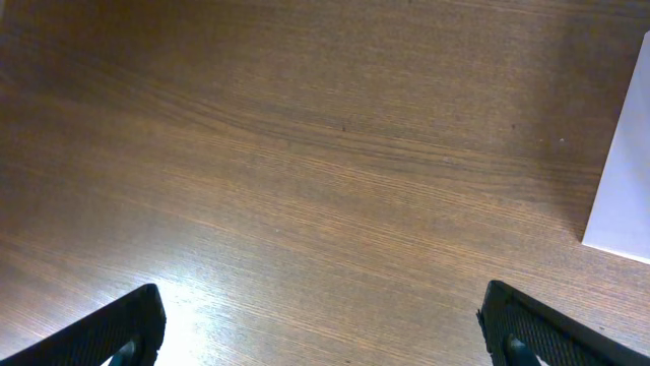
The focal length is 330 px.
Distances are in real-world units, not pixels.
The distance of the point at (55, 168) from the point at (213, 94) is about 23 cm.
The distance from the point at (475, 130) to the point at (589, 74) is 11 cm.
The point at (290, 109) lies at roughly 35 cm from the camera.
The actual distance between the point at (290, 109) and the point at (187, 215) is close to 16 cm.
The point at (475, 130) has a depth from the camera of 31 cm.
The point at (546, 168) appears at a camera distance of 29 cm.
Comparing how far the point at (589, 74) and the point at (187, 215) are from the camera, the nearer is the point at (589, 74).
